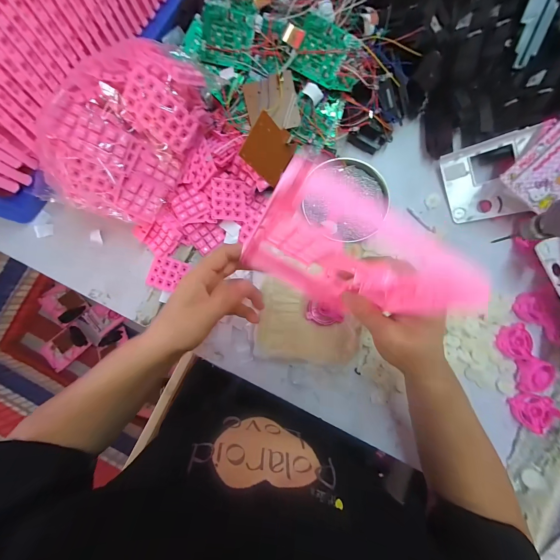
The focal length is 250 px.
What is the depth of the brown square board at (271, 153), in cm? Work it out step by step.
Endpoints: (287, 131), (259, 176)
Actual size ≈ 7.5 cm
Size in the image = √((287 - 259)² + (176 - 131)²) = 53 px
Depth = focal length × actual size / size in the image = 250 × 7.5 / 53 = 35.4 cm
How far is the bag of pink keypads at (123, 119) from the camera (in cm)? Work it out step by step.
Endpoints: (170, 51), (73, 205)
Actual size ≈ 24.9 cm
Size in the image = √((170 - 73)² + (205 - 51)²) = 182 px
Depth = focal length × actual size / size in the image = 250 × 24.9 / 182 = 34.2 cm
